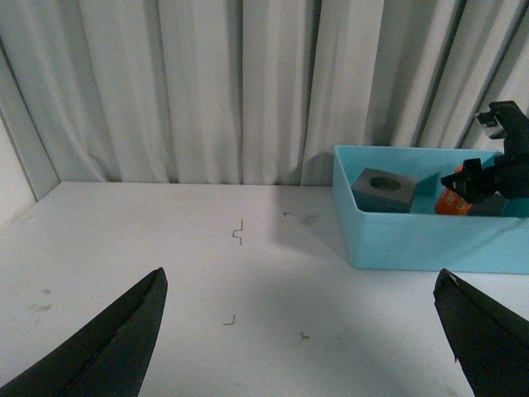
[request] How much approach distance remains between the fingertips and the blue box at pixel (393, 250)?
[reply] approx. 0.284 m
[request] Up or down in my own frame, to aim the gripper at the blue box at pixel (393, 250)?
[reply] down
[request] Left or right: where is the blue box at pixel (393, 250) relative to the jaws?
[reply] right
